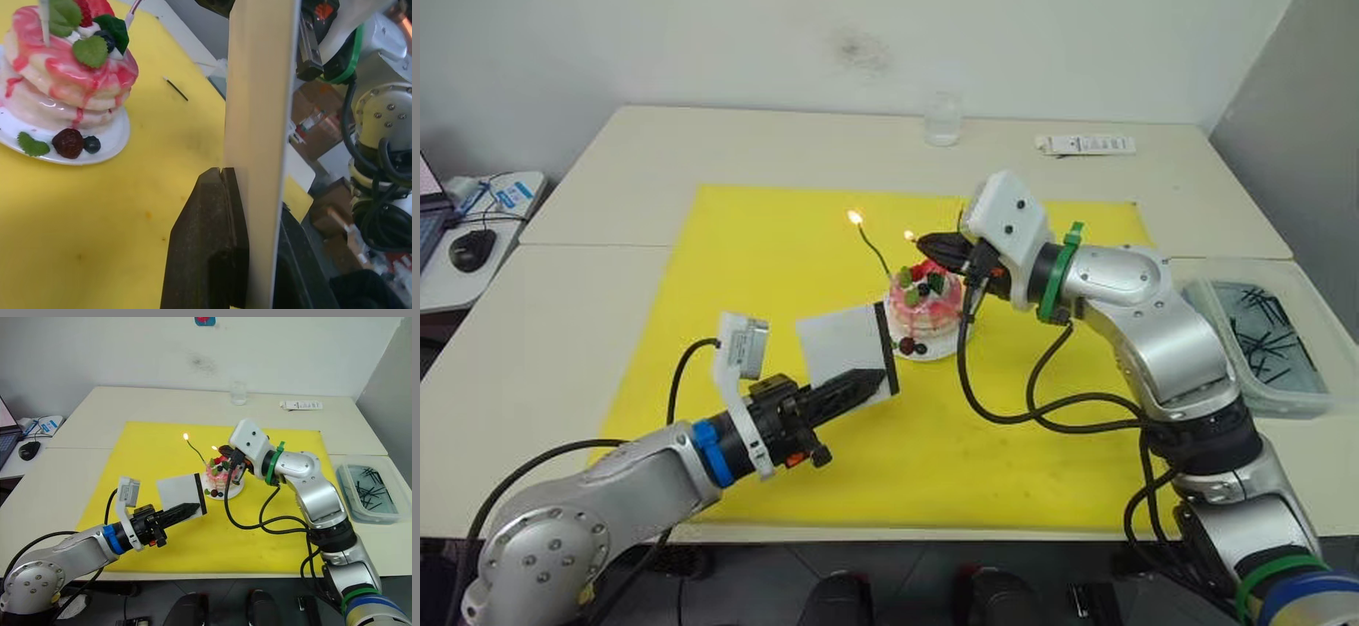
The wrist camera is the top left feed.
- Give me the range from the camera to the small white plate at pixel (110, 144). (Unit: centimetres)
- 20.8 cm
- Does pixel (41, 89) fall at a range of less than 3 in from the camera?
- No
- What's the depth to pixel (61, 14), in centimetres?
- 15.0 cm
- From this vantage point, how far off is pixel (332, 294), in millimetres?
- 53 mm
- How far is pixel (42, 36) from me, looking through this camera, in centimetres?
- 14.9 cm
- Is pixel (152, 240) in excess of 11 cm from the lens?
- Yes
